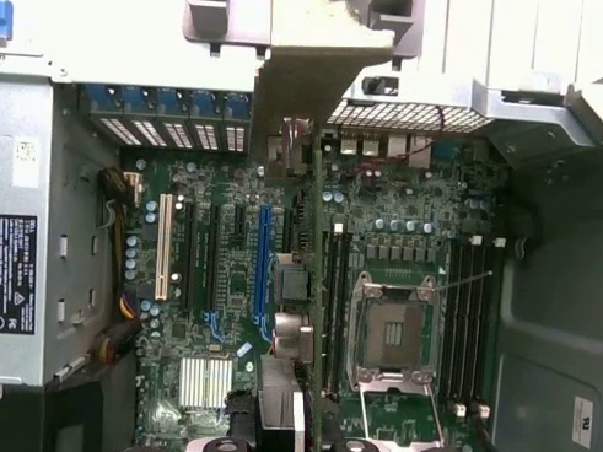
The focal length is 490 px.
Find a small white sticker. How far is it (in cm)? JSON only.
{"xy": [581, 423], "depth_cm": 31.1}
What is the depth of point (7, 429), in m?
0.262
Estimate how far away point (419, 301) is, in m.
0.409
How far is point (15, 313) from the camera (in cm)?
26.0
